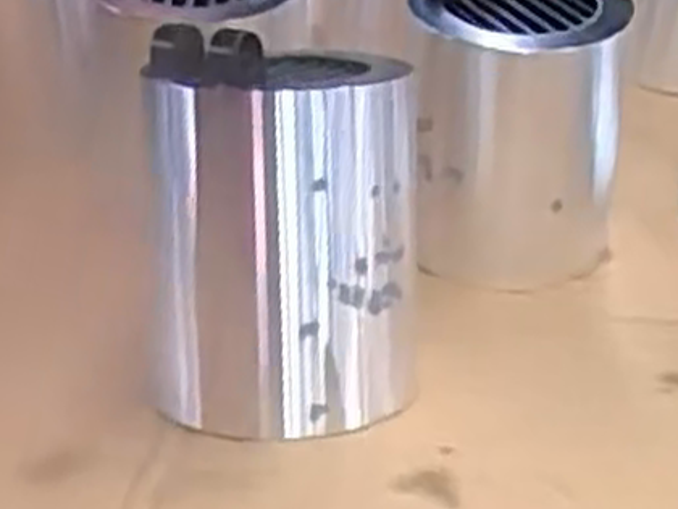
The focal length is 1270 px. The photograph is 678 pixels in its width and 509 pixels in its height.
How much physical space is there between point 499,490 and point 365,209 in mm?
93

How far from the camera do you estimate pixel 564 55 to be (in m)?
0.45

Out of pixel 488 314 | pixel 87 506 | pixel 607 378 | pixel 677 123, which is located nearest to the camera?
pixel 87 506

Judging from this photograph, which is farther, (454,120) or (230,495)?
(454,120)

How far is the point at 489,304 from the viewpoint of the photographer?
51.2 cm

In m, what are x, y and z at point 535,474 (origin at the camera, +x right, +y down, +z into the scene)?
(0.059, 0.066, 0.381)

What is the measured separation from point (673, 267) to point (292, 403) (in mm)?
207

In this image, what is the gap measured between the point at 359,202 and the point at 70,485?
4.58 inches

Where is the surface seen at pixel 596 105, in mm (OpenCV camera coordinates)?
(98, -57, 479)

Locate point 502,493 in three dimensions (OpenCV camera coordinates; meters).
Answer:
(0.048, 0.069, 0.371)

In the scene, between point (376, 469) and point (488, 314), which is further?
point (488, 314)

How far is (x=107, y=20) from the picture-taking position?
0.57 metres

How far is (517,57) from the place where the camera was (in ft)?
1.49

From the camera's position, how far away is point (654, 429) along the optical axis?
1.346 feet

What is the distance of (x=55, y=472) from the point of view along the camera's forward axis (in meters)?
0.38

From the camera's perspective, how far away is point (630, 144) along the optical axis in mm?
591

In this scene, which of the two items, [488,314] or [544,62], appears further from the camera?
[488,314]

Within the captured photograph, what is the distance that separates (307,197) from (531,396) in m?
0.11

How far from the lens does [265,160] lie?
0.38 metres

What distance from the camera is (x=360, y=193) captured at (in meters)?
0.39

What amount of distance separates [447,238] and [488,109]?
0.213ft

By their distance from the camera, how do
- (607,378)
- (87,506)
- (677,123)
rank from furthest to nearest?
(677,123) → (607,378) → (87,506)

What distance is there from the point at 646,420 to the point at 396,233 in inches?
4.09
